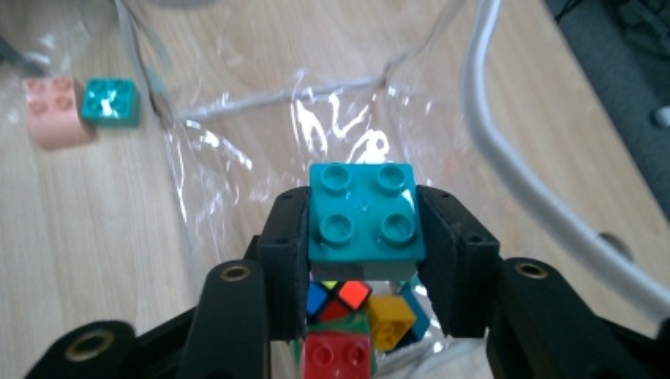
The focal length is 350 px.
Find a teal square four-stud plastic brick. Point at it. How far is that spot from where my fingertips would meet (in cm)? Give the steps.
Where the fingertips would meet: pixel (361, 209), depth ≈ 11.2 cm
Teal square four-stud plastic brick: pixel (362, 213), depth ≈ 9.7 cm
Ahead = object depth − fingertip depth = 9.7 − 11.2 = -1.5 cm
Right of the fingertips ≈ -0.1 cm
Down from the fingertips ≈ 0.0 cm
Straight-line distance = √(ahead² + right² + down²) = √((-1.5)² + (-0.1)² + 0.0²) = 1.5 cm
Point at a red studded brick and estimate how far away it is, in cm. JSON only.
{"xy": [337, 354], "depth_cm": 15.8}
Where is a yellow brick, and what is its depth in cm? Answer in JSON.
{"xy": [389, 318], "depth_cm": 20.6}
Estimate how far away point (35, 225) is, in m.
0.235
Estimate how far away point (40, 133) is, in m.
0.239
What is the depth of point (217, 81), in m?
0.289
